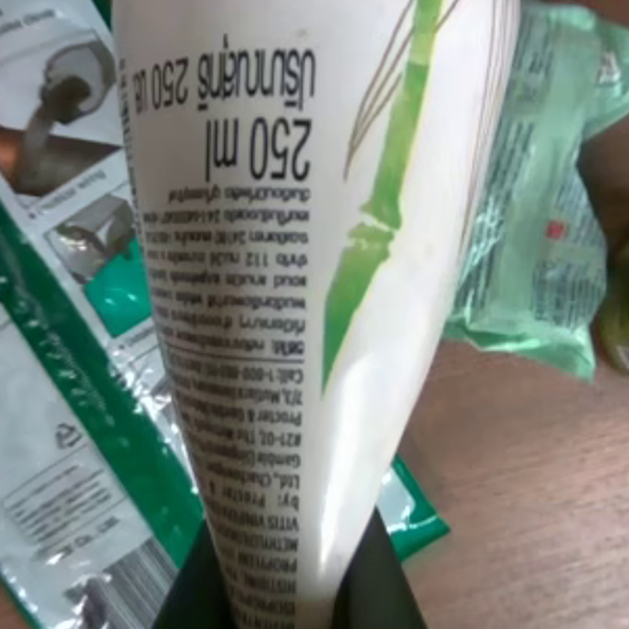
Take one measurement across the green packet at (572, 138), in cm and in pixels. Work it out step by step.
True span: about 11.0 cm
Edge pixels: (513, 351), (606, 22)
Span in the image = sqrt((606 - 513)^2 + (351 - 22)^2) = 342 px
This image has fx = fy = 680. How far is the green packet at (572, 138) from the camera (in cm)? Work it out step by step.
Distance from the camera = focal length * true span / span in the image = 680 * 11.0 / 342 = 21.9 cm
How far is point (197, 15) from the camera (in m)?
0.061
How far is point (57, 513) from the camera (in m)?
0.220
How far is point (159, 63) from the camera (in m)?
0.064
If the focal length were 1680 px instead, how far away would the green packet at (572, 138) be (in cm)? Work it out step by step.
Distance from the camera = focal length * true span / span in the image = 1680 * 11.0 / 342 = 54.0 cm
